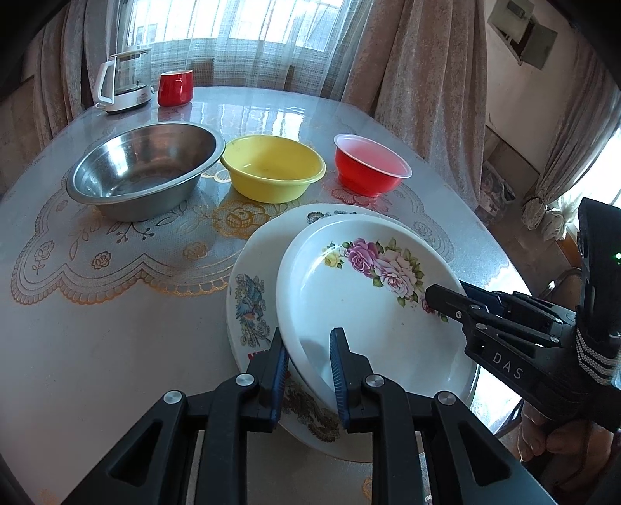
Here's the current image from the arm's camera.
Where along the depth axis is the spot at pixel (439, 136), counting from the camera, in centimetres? 87.5 centimetres
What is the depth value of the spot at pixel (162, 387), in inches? 4.6 inches
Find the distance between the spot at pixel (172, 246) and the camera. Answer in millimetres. 180 millimetres
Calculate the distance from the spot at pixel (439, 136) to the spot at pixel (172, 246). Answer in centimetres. 119.1 centimetres
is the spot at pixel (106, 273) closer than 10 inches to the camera yes
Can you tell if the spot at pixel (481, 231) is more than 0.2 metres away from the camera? yes
